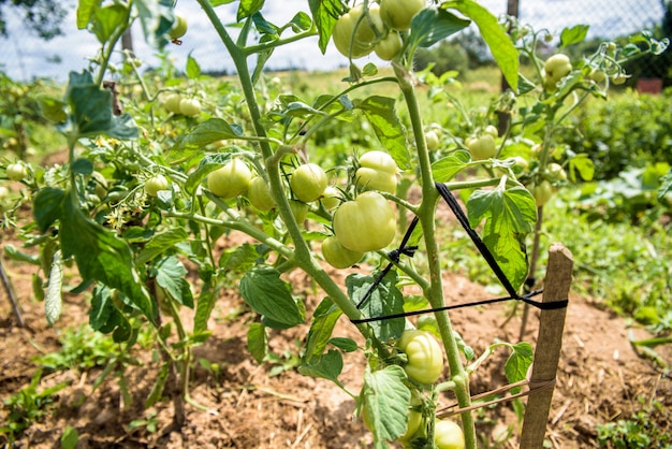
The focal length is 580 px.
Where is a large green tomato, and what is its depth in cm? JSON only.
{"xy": [365, 222], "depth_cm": 60.8}
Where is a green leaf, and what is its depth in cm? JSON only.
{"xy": [102, 256], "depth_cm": 54.1}
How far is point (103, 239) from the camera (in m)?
0.537
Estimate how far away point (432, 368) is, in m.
0.663
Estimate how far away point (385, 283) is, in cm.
71.1
